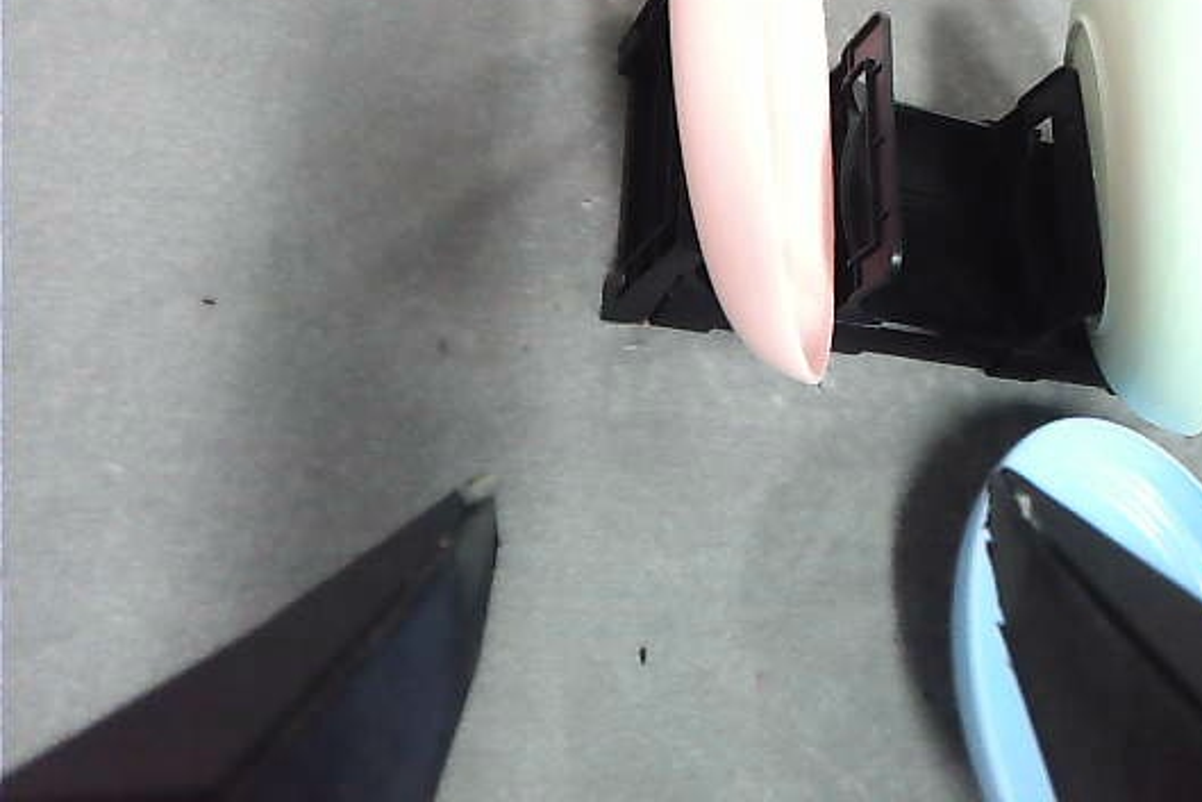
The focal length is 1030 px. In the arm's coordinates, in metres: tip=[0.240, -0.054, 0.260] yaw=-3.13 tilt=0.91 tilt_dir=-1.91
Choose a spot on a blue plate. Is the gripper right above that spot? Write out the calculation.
Blue plate: at (1098, 466)
Spot straight below the gripper: (441, 686)
Error right in the picture ≈ 0.245 m
Error up in the picture ≈ 0.087 m
Picture right, in the arm's axes = (cos(yaw), sin(yaw)) = (cos(-3.13), sin(-3.13)) = (-1.000, -0.012)
Picture up, in the arm's axes = (-sin(yaw), cos(yaw)) = (0.012, -1.000)
Move = error right × picture right + error up × picture up = 0.245 × (-1.000, -0.012) + 0.087 × (0.012, -1.000) = (-0.244, -0.090) m
Goal = tip + move = (0.240, -0.054) + (-0.244, -0.090) = (-0.004, -0.144) m
Length of the move = √((-0.244)² + (-0.090)²) = 0.260 m
Lined up (within 0.02 m)? 0.260 ≥ 0.02, so no
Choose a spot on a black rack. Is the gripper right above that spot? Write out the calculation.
Black rack: at (966, 228)
Spot straight below the gripper: (441, 686)
Error right in the picture ≈ 0.196 m
Error up in the picture ≈ 0.188 m
Picture right, in the arm's axes = (cos(yaw), sin(yaw)) = (cos(-3.13), sin(-3.13)) = (-1.000, -0.012)
Picture up, in the arm's axes = (-sin(yaw), cos(yaw)) = (0.012, -1.000)
Move = error right × picture right + error up × picture up = 0.196 × (-1.000, -0.012) + 0.188 × (0.012, -1.000) = (-0.194, -0.190) m
Goal = tip + move = (0.240, -0.054) + (-0.194, -0.190) = (0.046, -0.244) m
Length of the move = √((-0.194)² + (-0.190)²) = 0.272 m
Lined up (within 0.02 m)? 0.272 ≥ 0.02, so no
